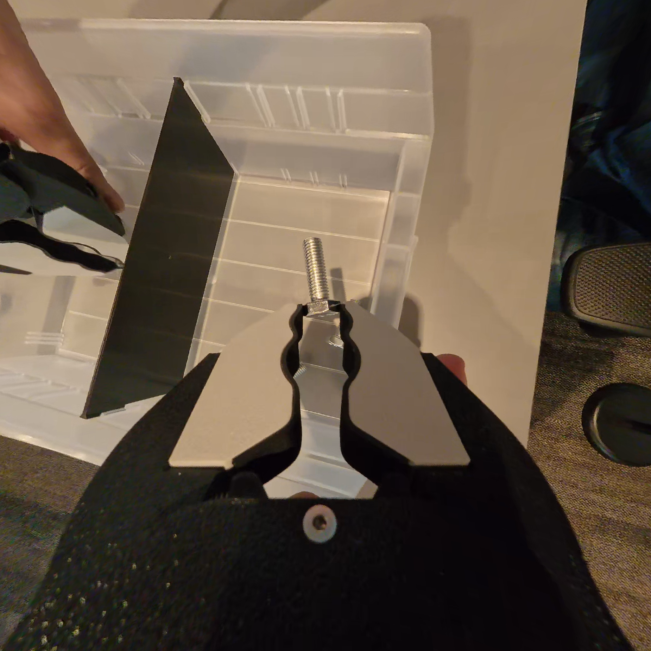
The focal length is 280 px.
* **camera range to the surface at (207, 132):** 19.7 cm.
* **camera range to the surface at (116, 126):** 21.6 cm.
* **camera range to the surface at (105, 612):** 3.9 cm.
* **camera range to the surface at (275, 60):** 14.5 cm.
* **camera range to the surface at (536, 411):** 91.7 cm.
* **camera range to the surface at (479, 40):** 22.3 cm.
